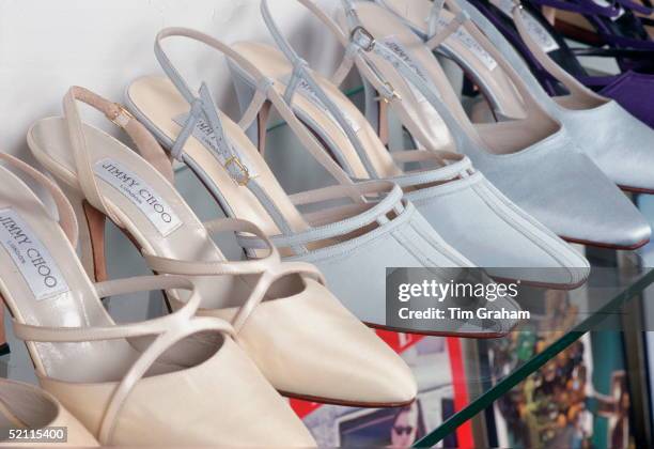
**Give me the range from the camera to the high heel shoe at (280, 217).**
79.2 cm

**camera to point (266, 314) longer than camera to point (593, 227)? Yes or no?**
no

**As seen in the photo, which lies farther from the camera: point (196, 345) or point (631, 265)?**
point (631, 265)

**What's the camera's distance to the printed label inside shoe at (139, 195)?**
77.8 cm

